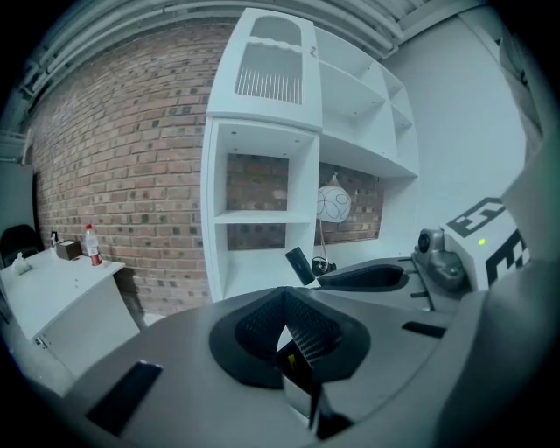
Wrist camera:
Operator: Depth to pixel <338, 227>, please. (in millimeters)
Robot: roughly 768 mm
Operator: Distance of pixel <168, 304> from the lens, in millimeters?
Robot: roughly 553 mm
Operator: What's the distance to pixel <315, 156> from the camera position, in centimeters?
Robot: roughly 33.9 cm
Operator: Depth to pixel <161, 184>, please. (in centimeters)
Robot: roughly 47.1 cm
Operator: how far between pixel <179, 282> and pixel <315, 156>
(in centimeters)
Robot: roughly 83.9 cm
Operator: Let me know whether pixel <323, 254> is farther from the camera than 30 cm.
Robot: yes
